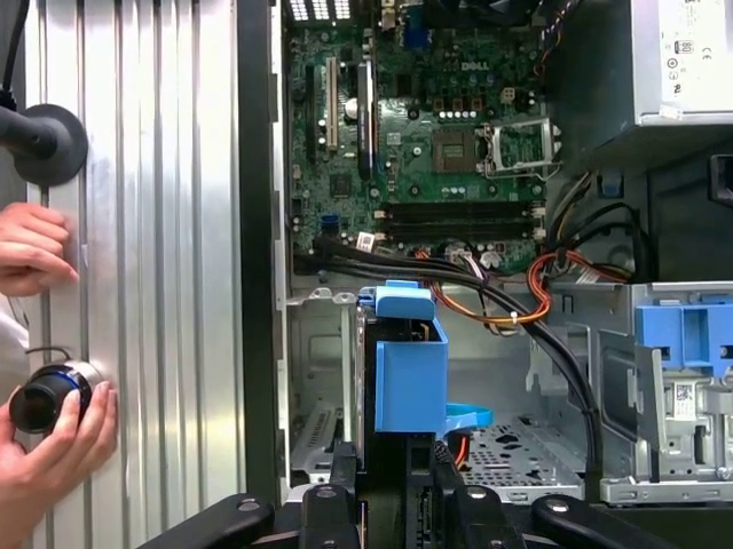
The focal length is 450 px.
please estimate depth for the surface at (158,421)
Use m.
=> 0.457
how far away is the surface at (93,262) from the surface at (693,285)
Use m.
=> 0.517
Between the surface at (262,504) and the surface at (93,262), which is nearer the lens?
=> surface at (262,504)
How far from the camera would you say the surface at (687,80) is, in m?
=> 0.294
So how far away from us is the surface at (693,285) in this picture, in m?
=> 0.284
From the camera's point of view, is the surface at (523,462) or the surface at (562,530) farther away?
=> surface at (523,462)
